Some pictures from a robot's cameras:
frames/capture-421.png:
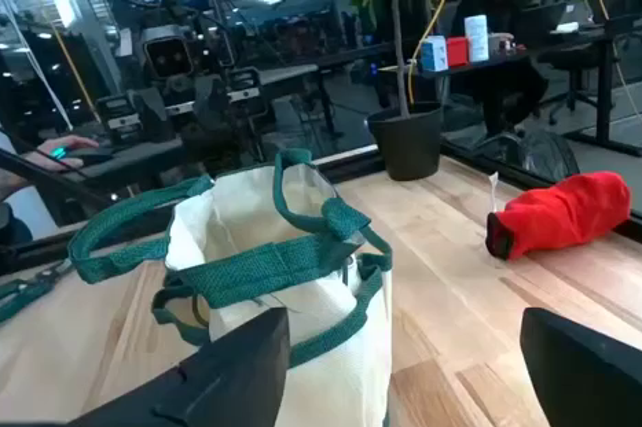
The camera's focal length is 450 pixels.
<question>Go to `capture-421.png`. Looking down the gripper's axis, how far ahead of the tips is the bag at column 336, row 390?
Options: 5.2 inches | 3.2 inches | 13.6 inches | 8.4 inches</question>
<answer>3.2 inches</answer>
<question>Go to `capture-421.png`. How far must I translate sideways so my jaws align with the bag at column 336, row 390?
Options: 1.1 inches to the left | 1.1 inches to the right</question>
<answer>1.1 inches to the left</answer>
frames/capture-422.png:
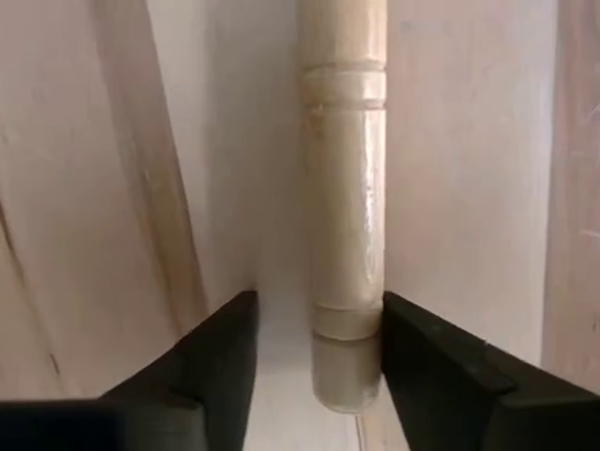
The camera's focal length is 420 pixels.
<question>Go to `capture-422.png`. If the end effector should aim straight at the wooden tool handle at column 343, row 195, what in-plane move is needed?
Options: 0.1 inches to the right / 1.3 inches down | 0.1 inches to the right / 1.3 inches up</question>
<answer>0.1 inches to the right / 1.3 inches up</answer>
